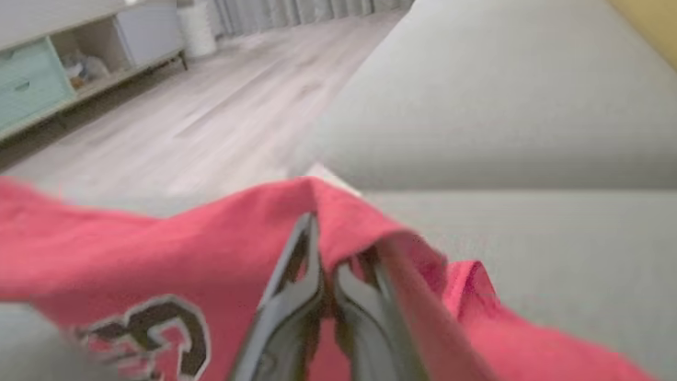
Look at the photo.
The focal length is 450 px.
Please report the distance between the lens and pixel (283, 97). Measure in centimeters.
207
Distance from camera to pixel (436, 104) minus distance to pixel (649, 294): what is it? Measure in centimeters.
38
Estimate the extra distance from the camera to pixel (276, 25) compared with pixel (91, 51). Measure in centimeters.
116
Less than 200 cm between the lens and pixel (538, 43)?
Yes.
What distance is pixel (232, 46) from the camera at? Measure in centimeters.
348
